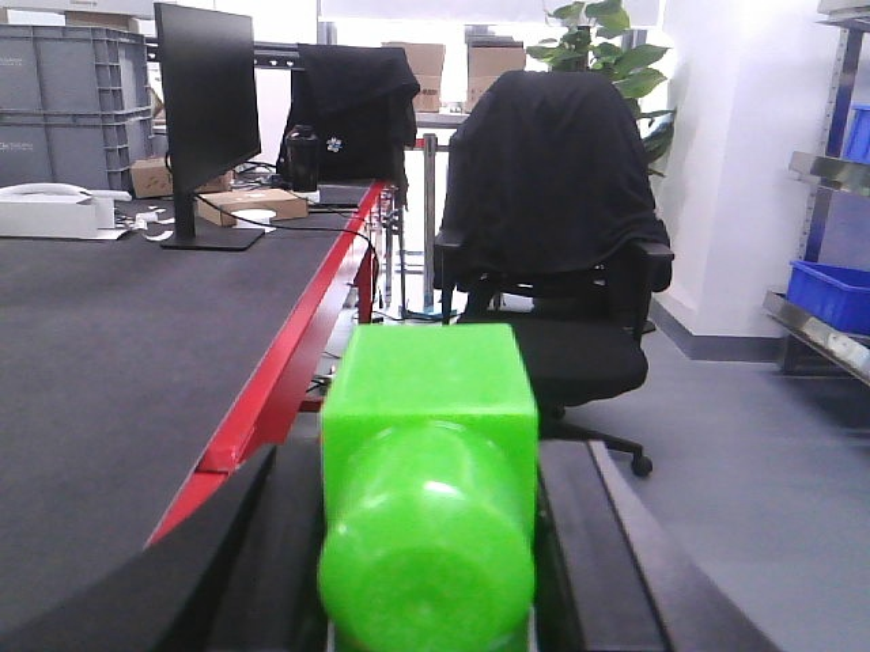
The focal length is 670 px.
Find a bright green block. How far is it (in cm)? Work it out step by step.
Location: (427, 394)
Opposite edges: (322, 485), (537, 489)
Span in pixels = sqrt((537 - 322)^2 + (489 - 485)^2) = 215 px
Real span: about 2.9 cm
Distance from the camera = focal length * real span / span in pixels = 670 * 2.9 / 215 = 9.0 cm
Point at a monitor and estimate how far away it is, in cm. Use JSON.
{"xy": [204, 117], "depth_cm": 127.6}
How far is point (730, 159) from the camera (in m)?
2.521
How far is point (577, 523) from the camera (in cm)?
8.7
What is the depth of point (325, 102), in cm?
205.2
